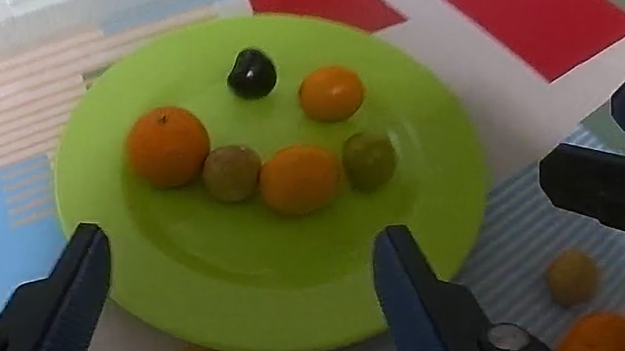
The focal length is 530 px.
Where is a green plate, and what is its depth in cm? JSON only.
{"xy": [160, 254], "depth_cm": 22.6}
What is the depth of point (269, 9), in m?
0.369
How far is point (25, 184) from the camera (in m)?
0.270
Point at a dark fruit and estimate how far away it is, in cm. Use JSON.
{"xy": [252, 72], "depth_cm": 29.5}
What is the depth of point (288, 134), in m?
0.288
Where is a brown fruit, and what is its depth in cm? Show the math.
Location: (231, 173)
Opposite edges: (226, 202), (236, 144)
Size in the image = √((236 − 226)² + (202 − 144)²) = 59 px
Real size ≈ 2.8 cm
Distance from the camera = focal length × real size / size in the image = 530 × 2.8 / 59 = 25.2 cm
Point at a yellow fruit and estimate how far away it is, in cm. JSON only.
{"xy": [572, 276], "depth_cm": 19.9}
